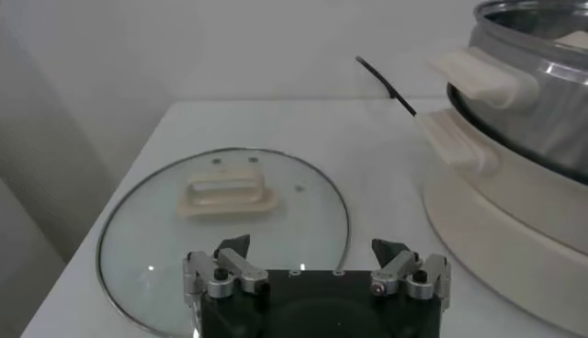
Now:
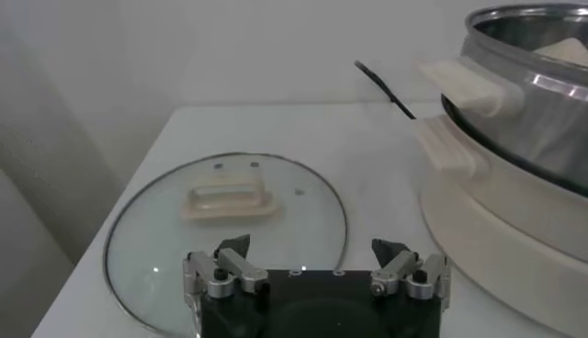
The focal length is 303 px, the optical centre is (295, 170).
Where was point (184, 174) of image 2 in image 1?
[180, 170]
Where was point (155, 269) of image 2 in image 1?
[150, 267]
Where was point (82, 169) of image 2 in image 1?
[75, 165]
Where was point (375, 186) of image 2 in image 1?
[377, 183]
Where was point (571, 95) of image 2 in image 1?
[585, 84]
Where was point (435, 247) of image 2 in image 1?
[440, 244]
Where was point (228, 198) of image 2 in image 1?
[227, 194]
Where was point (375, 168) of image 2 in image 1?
[376, 164]
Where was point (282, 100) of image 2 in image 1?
[281, 95]
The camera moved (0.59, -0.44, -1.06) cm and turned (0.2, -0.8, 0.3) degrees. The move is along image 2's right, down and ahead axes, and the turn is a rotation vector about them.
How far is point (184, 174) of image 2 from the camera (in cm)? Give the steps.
In image 1: (180, 170)
Lens distortion: small
Corrected for the turn = (180, 170) rotated by (-0.2, 0.8, -0.3) degrees = (185, 172)
Parallax in y = 172 - 174 = -2 px, too small to triangulate
Depth by eye ≈ 43.2 cm
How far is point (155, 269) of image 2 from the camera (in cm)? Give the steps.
In image 1: (150, 267)
Lens distortion: small
Corrected for the turn = (150, 267) rotated by (-0.2, 0.8, -0.3) degrees = (156, 268)
Parallax in x = 156 - 155 = 1 px, too small to triangulate
Depth by eye ≈ 31.3 cm
